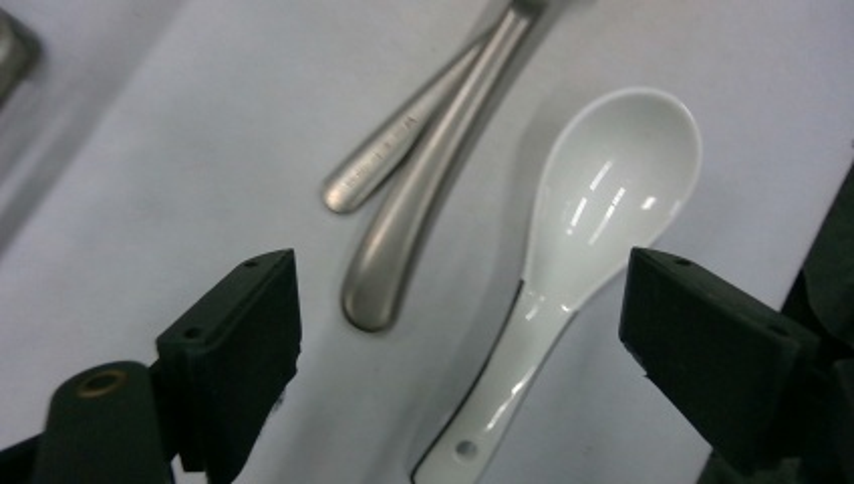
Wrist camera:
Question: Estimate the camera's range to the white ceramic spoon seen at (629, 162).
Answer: ~13.6 cm.

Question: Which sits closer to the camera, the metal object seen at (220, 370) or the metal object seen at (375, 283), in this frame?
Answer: The metal object seen at (220, 370).

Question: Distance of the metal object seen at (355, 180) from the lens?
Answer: ~14.0 cm.

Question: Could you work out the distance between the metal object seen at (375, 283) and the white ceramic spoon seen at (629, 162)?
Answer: ~8.8 cm.

